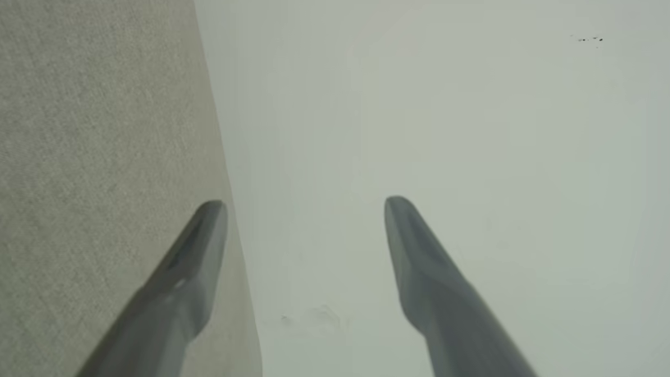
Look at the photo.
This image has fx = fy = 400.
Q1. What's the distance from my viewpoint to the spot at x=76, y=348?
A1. ~19.1 cm

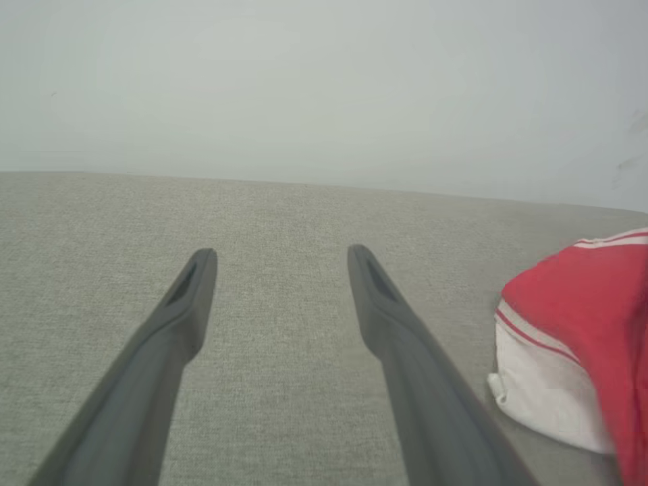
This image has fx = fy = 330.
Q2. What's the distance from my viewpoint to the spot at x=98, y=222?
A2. ~28.5 cm

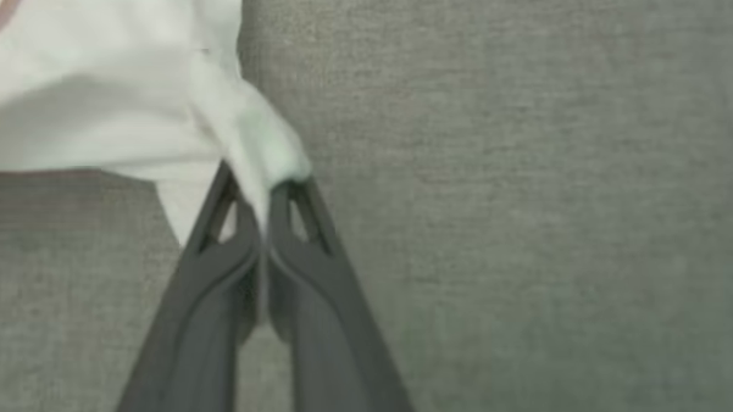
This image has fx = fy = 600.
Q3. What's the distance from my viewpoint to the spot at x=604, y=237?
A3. ~14.4 cm

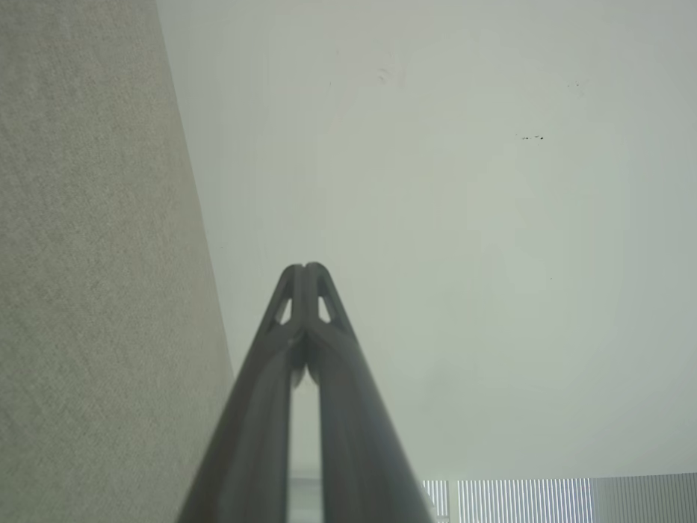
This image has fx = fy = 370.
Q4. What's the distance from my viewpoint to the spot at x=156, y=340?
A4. ~29.2 cm

